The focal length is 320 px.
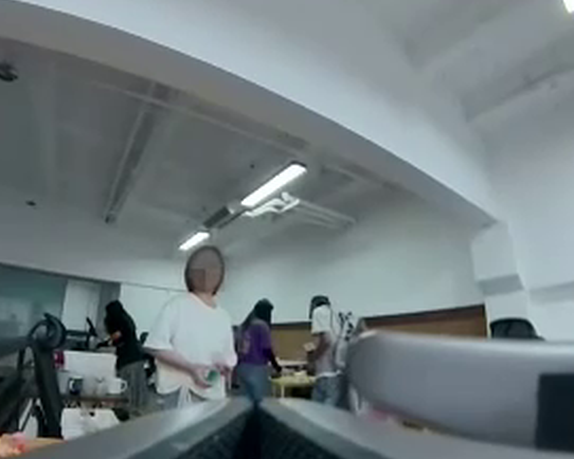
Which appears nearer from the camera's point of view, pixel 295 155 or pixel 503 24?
pixel 503 24

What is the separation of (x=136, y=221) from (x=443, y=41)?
5539mm

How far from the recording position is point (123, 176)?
167.79 inches

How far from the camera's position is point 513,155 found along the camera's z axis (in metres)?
2.999

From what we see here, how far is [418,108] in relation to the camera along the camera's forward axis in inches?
92.80

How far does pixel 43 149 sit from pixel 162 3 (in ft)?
11.783

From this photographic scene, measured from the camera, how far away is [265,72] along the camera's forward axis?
4.583ft

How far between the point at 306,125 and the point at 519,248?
8.344 feet

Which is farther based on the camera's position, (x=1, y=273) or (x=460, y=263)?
(x=1, y=273)

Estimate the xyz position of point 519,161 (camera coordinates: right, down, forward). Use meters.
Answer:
(2.379, -0.693, 2.937)

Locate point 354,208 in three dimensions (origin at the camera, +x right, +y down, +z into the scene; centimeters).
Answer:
(98.8, -30.9, 466.3)

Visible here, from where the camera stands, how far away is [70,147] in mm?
3583

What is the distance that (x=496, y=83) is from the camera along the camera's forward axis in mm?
2835

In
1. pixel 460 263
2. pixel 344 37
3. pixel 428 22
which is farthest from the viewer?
pixel 460 263

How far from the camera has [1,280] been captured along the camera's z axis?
14.035ft

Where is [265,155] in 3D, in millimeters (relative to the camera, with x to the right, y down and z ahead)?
(-263, -961, 4076)

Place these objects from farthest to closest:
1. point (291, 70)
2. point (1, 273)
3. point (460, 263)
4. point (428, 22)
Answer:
1. point (1, 273)
2. point (460, 263)
3. point (428, 22)
4. point (291, 70)

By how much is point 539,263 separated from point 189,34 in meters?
3.309

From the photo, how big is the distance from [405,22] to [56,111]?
11.952ft

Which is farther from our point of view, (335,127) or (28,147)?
(28,147)

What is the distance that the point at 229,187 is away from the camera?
15.921 feet

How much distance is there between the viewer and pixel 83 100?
288.2cm

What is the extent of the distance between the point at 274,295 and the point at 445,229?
3029 mm
